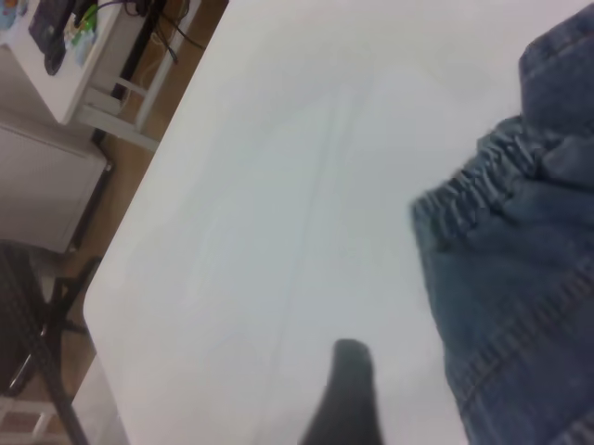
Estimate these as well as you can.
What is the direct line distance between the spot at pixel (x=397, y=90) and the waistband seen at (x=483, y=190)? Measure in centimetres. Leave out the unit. 12.0
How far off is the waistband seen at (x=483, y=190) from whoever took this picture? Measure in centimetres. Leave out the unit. 33.0
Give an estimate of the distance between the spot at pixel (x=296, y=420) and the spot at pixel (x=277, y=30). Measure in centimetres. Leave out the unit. 37.0
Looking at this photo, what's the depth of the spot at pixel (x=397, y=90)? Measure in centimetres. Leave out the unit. 41.4
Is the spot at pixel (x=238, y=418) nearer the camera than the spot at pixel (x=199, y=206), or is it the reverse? spot at pixel (x=238, y=418)
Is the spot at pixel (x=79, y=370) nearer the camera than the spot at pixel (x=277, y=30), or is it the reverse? spot at pixel (x=277, y=30)
